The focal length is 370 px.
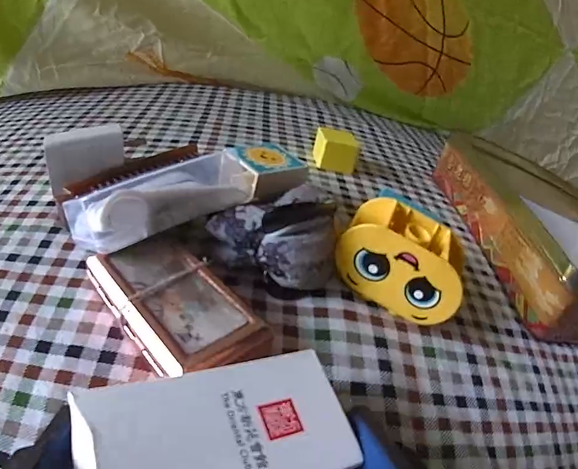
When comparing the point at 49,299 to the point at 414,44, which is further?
the point at 414,44

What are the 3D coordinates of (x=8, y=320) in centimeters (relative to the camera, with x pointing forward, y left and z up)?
(11.8, 11.5, -3.1)

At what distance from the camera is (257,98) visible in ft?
1.252

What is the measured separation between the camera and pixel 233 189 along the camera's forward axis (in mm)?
173

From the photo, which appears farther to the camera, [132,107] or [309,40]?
[309,40]

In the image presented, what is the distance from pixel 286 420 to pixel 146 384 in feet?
0.130

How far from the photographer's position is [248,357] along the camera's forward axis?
0.123 m

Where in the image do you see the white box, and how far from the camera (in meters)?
(213, 452), 0.077 meters

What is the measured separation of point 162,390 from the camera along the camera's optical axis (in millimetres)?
85

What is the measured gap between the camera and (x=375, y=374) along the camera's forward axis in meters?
0.141

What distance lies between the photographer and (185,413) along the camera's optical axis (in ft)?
0.272

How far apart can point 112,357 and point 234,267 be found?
7.1 centimetres

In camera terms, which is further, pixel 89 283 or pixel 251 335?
pixel 89 283

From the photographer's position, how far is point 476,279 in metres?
0.218

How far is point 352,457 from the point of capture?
3.46 inches

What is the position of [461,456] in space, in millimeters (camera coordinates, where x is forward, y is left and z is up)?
(119, -76, -83)

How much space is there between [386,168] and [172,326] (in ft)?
0.824

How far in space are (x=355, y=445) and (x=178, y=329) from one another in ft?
0.227
